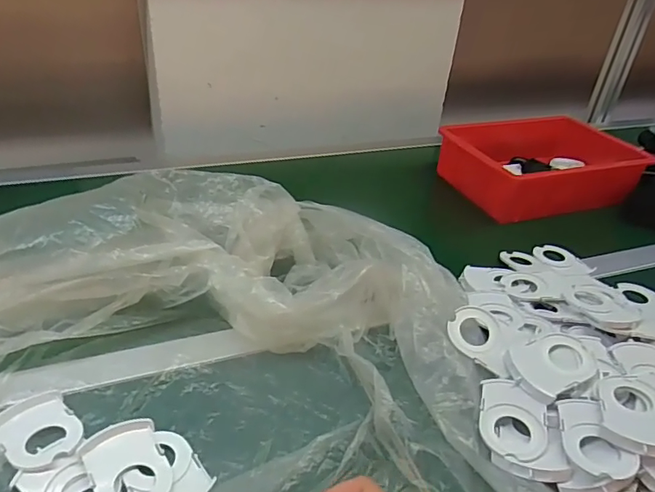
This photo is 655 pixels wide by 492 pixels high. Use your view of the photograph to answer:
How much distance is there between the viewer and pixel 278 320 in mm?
465

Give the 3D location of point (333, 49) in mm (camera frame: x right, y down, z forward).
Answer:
(14, -473, 1202)

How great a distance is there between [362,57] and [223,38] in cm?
34.1

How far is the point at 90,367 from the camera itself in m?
0.47

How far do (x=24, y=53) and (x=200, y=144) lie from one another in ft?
2.30

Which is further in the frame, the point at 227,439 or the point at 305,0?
the point at 305,0

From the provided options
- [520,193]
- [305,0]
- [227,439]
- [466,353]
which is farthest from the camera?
[305,0]

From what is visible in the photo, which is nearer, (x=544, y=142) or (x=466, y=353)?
(x=466, y=353)

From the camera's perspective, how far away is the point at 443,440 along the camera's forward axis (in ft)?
1.39

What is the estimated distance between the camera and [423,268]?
0.52 meters

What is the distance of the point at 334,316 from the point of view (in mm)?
506

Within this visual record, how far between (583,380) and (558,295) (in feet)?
0.44

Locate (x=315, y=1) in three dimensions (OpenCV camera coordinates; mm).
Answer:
(-27, -557, 1132)

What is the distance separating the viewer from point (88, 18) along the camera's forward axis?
56.53 inches

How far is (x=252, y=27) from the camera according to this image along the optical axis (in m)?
1.11

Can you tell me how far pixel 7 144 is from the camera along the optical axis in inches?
61.20

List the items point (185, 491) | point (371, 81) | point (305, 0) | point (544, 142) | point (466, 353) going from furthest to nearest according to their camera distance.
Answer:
point (371, 81) → point (305, 0) → point (544, 142) → point (466, 353) → point (185, 491)

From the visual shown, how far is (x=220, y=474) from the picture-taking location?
1.289 ft

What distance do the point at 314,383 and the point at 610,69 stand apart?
99.6cm

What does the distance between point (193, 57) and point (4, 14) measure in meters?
0.70

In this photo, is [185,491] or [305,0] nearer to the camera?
[185,491]

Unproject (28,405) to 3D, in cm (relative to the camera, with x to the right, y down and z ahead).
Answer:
(-25.8, 13.8, 42.4)

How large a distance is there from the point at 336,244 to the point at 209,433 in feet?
0.84
